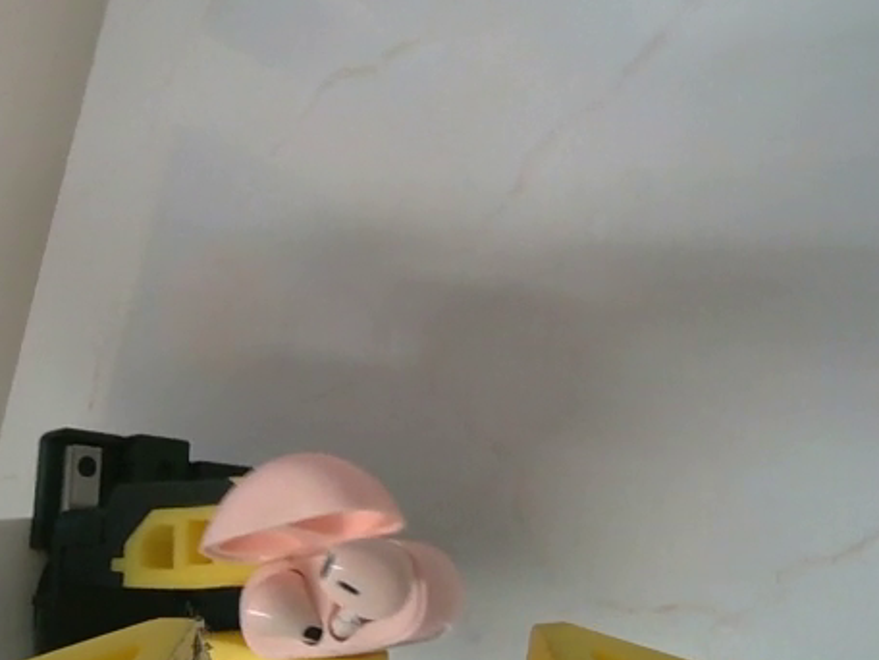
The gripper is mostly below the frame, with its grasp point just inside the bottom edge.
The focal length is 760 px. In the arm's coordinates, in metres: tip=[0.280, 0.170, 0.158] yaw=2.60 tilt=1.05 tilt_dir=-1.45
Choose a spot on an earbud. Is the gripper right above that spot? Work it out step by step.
Earbud: pixel (365, 576)
Where the gripper would land: (788, 635)
Offset right in the image ≈ -0.029 m
Offset up in the image ≈ 0.012 m
Image right, in the arm's axes = (cos(yaw), sin(yaw)) = (cos(2.60), sin(2.60)) = (-0.857, 0.516)
Image up, in the arm's axes = (-sin(yaw), cos(yaw)) = (-0.516, -0.857)
Move = offset right × image right + offset up × image up = -0.029 × (-0.857, 0.516) + 0.012 × (-0.516, -0.857) = (0.019, -0.025) m
New position = tip + move = (0.280, 0.170) + (0.019, -0.025) = (0.299, 0.145) m
Distance to move = √(0.019² + (-0.025)²) = 0.031 m
Lined up (within 0.02 m)? 0.031 ≥ 0.02, so no
